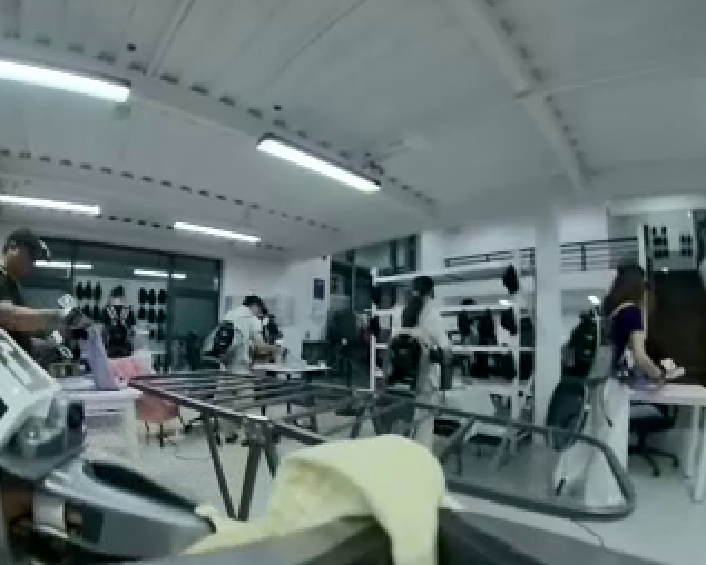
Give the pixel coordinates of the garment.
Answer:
[359, 486]

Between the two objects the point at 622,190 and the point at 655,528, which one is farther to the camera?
the point at 622,190

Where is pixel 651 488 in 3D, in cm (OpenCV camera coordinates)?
(207.9, 142.1, 147.9)

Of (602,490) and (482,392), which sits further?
(482,392)

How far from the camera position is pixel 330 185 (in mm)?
4163

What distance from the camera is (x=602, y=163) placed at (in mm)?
2721

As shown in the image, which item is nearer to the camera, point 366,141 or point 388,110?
point 388,110

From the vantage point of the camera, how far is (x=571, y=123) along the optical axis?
2328 mm

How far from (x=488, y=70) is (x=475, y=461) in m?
3.08

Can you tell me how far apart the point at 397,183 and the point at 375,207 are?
847mm

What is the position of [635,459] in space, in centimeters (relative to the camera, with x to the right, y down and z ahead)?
(247.2, 152.1, 201.6)

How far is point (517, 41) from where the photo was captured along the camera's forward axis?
1.73 m

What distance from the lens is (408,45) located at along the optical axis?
6.448 ft

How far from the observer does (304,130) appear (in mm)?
3044

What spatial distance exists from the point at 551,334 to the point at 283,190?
358.3 centimetres

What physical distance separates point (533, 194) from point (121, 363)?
480.9 centimetres

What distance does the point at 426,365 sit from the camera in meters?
2.19

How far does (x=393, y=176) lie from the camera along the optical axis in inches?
150.44
